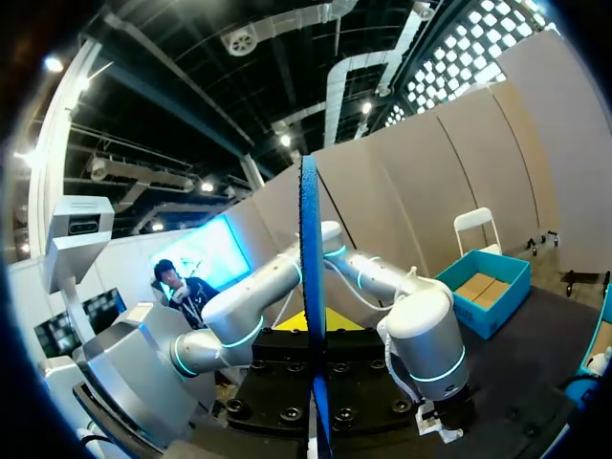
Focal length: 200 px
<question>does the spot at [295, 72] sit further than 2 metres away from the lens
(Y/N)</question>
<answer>Y</answer>
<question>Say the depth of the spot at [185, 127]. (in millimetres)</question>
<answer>3390 millimetres</answer>
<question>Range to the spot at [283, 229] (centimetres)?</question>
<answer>200.3 centimetres</answer>
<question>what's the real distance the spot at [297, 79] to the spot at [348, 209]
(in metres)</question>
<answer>4.127 metres</answer>
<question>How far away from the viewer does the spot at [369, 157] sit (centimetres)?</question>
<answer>181.9 centimetres</answer>
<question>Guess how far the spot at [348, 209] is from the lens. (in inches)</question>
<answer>69.2 inches</answer>
